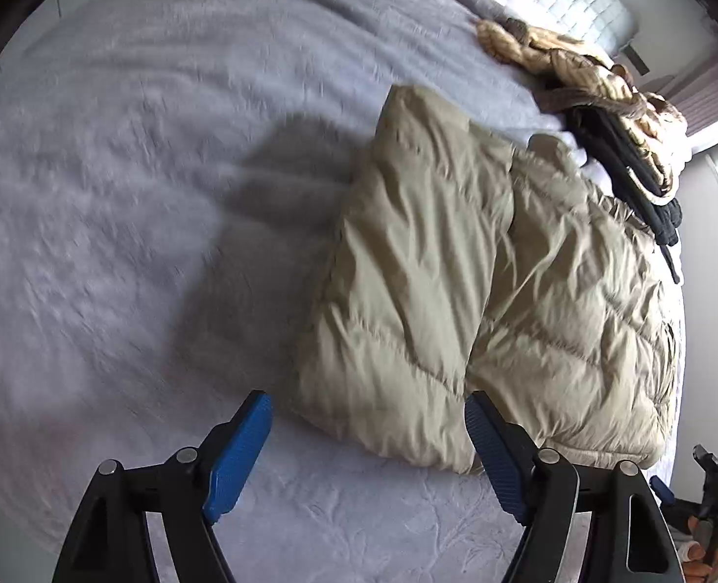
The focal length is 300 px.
How far would I have to move to get from the spot at pixel (222, 142) to the spot at pixel (501, 543) in a straight line? I need it in metres. No need to be exact. Tell me briefly. Answer: Approximately 0.44 metres.
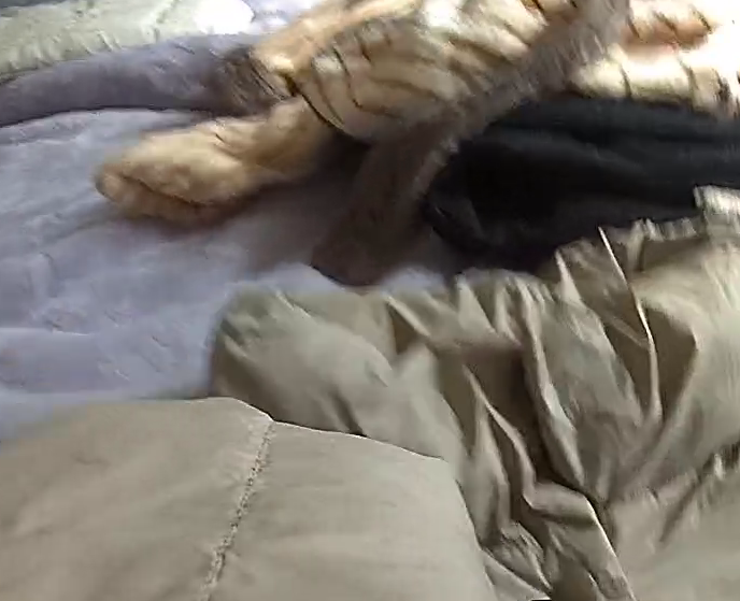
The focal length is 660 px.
How far would I have to move to get from the spot at pixel (601, 6) to the spot at pixel (368, 298) in a straight line? I need it in metres. No need to be exact. Tell me briefly. Answer: Approximately 0.25 metres.
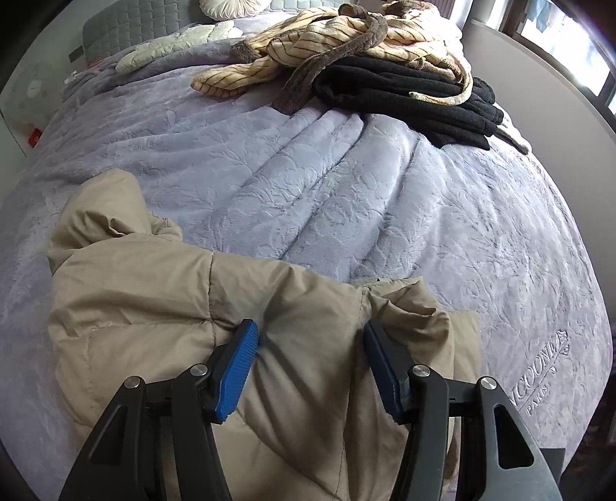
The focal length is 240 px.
How far would I have to move to get from the spot at pixel (316, 433) to the spot at pixel (406, 78) in a straight line? I need it in metres. No need to be exact. Tell me briefly. Answer: Approximately 0.48 metres.
